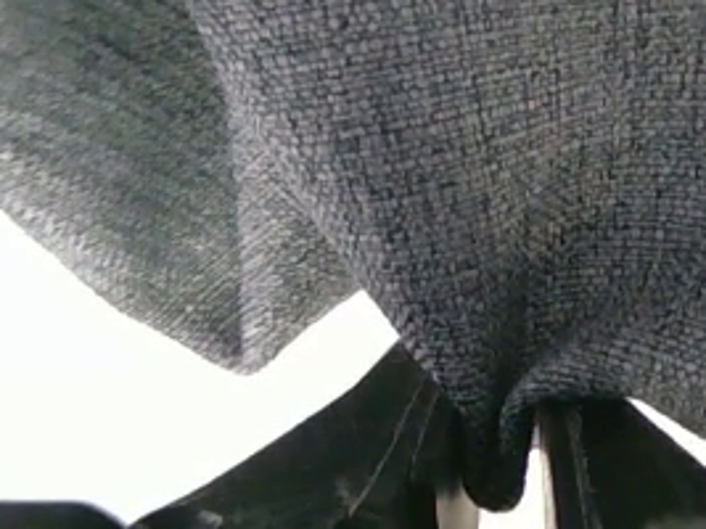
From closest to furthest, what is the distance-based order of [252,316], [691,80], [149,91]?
[691,80]
[149,91]
[252,316]

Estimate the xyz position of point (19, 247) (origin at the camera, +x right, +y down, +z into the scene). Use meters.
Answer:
(-0.058, -0.004, 0.198)

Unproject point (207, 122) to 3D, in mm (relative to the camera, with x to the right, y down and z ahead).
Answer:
(-17, -17, 131)

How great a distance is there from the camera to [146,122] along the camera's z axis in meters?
0.13

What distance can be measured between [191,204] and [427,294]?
0.129 ft

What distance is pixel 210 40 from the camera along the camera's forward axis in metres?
0.11

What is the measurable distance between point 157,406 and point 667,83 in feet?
0.65

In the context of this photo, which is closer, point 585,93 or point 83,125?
point 585,93

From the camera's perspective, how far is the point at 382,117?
0.11 meters

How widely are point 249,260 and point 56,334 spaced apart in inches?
4.08

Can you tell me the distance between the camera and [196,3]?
0.353 feet

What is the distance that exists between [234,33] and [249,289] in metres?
0.05

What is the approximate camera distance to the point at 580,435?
0.10 metres

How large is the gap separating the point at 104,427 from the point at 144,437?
1.1 centimetres

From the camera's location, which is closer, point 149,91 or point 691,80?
point 691,80

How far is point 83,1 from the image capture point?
4.56 inches

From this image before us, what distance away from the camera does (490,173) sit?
0.354 ft

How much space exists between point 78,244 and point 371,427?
2.09 inches

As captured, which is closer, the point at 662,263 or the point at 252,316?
the point at 662,263

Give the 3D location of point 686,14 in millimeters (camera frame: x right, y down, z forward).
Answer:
(32, -24, 97)

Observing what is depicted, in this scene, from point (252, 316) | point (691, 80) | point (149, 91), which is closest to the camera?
point (691, 80)

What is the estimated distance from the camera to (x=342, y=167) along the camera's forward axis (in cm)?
11.0

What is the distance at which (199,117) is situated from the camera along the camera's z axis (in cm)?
13.0
